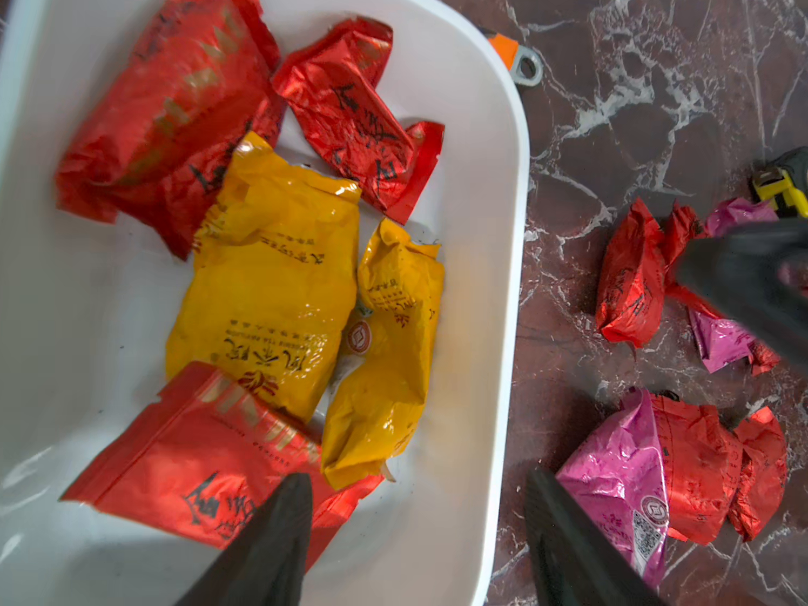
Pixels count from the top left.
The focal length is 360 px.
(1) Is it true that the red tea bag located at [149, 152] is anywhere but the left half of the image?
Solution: no
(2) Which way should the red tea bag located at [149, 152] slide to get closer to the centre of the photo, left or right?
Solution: right
